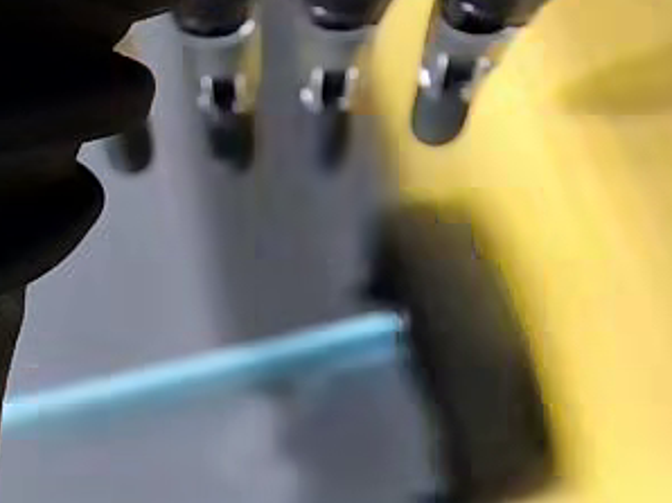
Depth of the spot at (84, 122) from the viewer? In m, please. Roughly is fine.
The depth is 0.06 m.
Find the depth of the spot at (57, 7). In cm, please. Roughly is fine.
Depth: 5 cm.
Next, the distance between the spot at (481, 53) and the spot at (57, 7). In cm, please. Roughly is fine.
About 12 cm, straight-line.
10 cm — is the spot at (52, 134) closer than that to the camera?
yes
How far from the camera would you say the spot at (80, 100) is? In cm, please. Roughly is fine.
It's 6 cm away.
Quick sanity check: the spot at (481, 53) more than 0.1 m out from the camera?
yes
